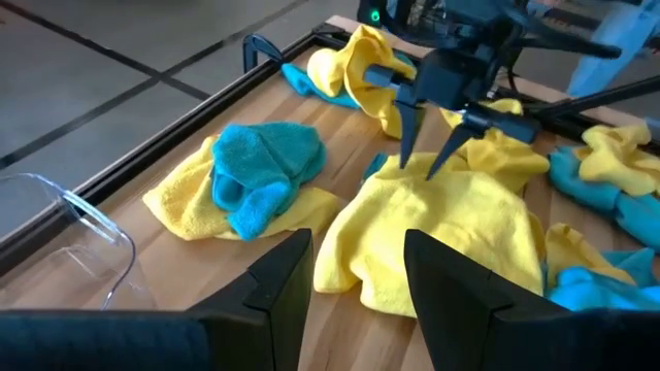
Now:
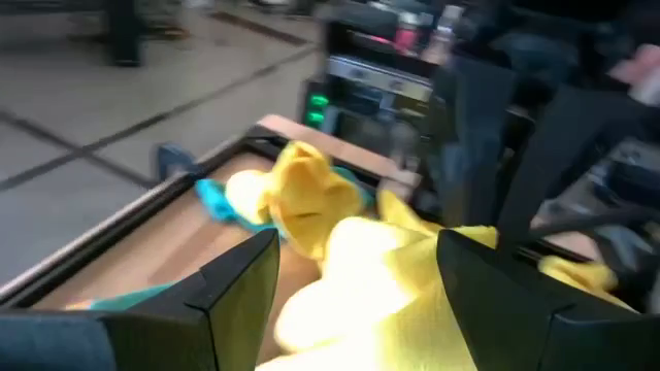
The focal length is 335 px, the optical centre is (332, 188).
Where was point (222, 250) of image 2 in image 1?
[306, 114]
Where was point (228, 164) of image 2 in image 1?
[302, 55]
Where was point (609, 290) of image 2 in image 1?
[651, 155]
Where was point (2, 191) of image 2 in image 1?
[108, 110]
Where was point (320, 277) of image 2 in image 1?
[383, 134]
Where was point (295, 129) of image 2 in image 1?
[358, 26]
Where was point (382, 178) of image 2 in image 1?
hidden
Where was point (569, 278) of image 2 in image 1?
[606, 135]
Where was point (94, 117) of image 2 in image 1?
[166, 45]
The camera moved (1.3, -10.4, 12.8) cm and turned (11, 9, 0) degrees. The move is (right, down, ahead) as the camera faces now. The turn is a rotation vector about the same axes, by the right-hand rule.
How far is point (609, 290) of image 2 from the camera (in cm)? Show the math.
In image 1: (651, 155)
Lens distortion: small
Corrected for the turn = (651, 155) rotated by (-11, -9, 0) degrees = (563, 220)
Shift in y = 220 − 290 = -70 px
Pixels from centre = 220 − 188 = 32 px
Depth = (focal length × move down − pixels from centre × move ahead) / shift = (335 × (-10.4) − 32 × 12.8) / (-70) = (-3484 − 409.6) / (-70) = -3893.6 / (-70) = 55.6 cm
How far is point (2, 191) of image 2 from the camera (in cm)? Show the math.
In image 1: (108, 110)
Lens distortion: small
Corrected for the turn = (108, 110) rotated by (-11, -9, 0) degrees = (30, 170)
Shift in x = 30 − 2 = 28 px
Pixels from centre = 30 − 332 = -302 px
Depth = (focal length × move right − pixels from centre × move ahead) / shift = (335 × 1.3 − (-302) × 12.8) / 28 = (435.5 − (-3865.6)) / 28 = 4301.1 / 28 = 153.6 cm
